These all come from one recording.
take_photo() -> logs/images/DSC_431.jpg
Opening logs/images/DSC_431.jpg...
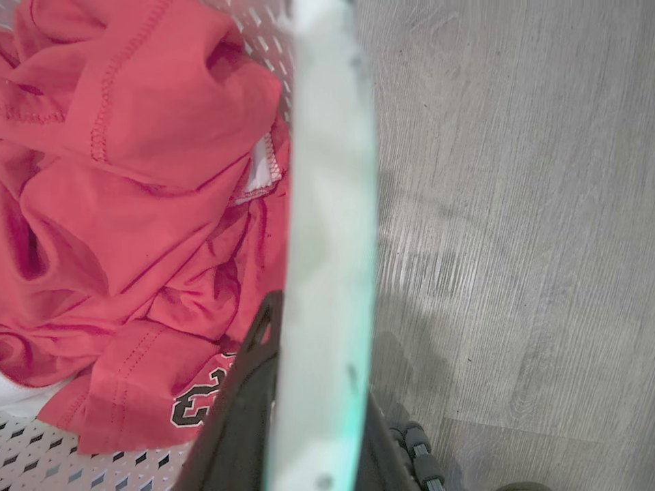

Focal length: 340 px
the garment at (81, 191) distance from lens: 12 cm.
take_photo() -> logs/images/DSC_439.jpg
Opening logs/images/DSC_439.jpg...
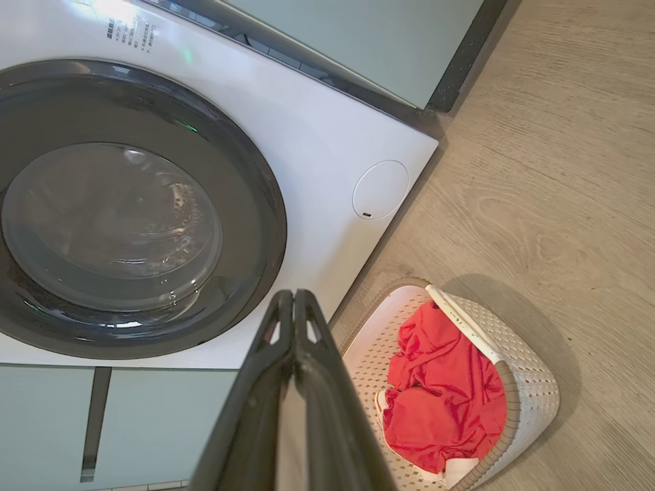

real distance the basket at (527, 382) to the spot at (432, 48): 46 cm.
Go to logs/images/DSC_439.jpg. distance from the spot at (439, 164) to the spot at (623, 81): 27 cm.
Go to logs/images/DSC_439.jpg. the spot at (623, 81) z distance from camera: 42 cm.
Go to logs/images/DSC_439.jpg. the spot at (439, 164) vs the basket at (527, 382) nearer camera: The basket at (527, 382).
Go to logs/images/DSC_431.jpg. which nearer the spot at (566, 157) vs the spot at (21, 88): The spot at (21, 88).
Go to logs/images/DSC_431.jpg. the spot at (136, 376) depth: 13 cm.
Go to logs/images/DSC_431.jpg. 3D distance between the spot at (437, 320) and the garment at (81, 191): 34 cm.
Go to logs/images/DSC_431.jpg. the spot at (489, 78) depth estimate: 35 cm.
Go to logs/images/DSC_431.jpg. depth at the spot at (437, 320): 37 cm.
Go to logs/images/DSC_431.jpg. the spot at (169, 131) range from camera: 11 cm.
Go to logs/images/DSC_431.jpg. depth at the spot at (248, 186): 15 cm.
